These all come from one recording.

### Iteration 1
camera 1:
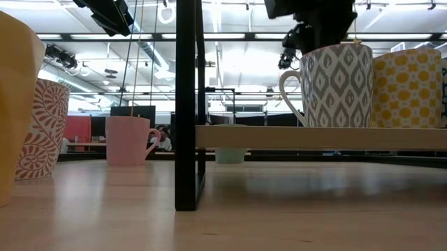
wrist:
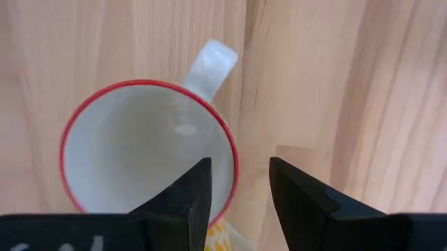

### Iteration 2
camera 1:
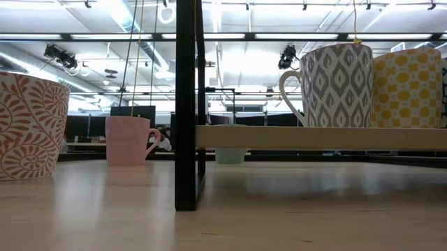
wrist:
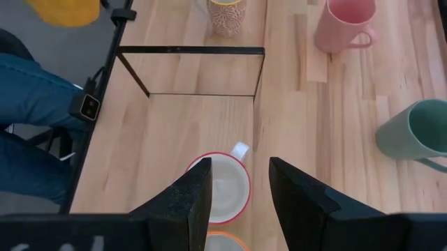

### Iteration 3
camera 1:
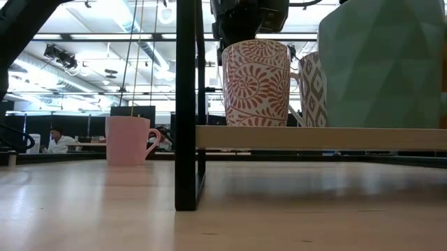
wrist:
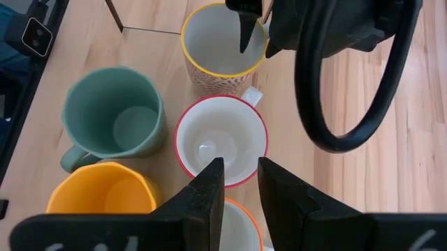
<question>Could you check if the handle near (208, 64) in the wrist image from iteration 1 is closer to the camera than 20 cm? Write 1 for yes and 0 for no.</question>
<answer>1</answer>
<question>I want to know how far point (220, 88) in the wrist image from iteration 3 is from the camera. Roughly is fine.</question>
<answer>Its depth is about 25 cm.</answer>
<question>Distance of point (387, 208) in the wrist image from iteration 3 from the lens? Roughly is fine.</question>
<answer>Looks like 36 cm.</answer>
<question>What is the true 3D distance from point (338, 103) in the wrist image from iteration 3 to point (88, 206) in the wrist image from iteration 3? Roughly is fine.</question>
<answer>roughly 39 cm</answer>
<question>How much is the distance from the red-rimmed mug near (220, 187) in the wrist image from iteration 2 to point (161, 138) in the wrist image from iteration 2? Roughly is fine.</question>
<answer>It comes to 17 cm.</answer>
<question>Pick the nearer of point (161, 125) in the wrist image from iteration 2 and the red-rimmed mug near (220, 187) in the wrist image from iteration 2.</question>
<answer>It's the red-rimmed mug near (220, 187) in the wrist image from iteration 2.</answer>
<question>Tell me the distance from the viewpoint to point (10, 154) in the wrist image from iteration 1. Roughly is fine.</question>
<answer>Its depth is about 26 cm.</answer>
